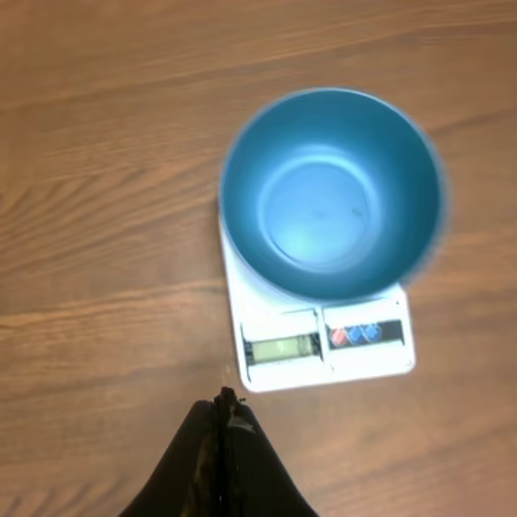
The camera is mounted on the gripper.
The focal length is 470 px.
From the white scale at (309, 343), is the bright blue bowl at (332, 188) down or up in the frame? up
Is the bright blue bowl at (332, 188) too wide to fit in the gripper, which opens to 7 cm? yes
